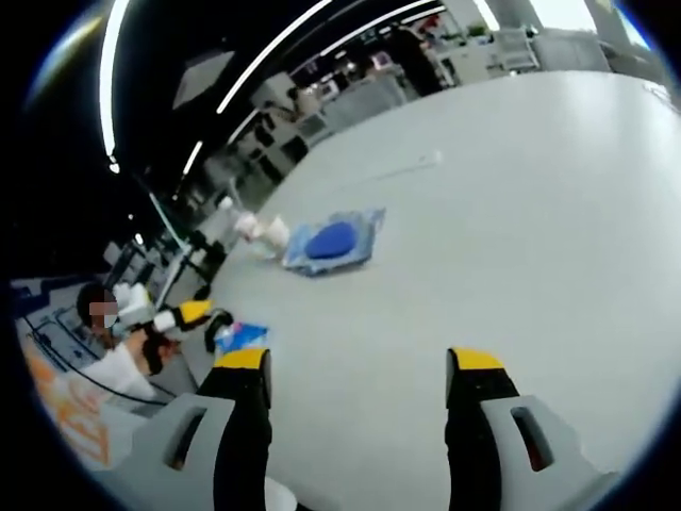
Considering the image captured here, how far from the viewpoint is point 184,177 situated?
135.92 inches

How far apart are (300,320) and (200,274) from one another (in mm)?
1618

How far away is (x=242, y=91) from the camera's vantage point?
293.0 cm

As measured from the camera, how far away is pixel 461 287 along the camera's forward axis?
0.698ft

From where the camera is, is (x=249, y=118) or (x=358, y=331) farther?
(x=249, y=118)

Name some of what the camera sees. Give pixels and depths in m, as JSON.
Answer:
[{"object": "tissue pack", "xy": [243, 335], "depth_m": 0.342}, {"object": "packet", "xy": [335, 243], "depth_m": 0.370}, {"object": "cup", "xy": [273, 232], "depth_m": 0.422}]

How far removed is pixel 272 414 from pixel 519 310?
1.020 ft

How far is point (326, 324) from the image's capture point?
0.28m

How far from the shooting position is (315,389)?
225mm

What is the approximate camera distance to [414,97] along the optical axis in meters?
2.36

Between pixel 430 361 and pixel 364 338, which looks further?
pixel 364 338

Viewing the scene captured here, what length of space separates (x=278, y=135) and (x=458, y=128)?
335.3 cm

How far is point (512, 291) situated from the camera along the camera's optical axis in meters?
0.17

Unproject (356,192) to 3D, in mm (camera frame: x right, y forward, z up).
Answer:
(10, 480, 123)

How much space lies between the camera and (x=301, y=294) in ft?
1.17

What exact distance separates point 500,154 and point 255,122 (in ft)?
13.46

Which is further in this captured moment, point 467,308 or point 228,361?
point 467,308

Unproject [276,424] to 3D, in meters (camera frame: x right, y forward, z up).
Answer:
(-0.097, 0.210, -0.224)
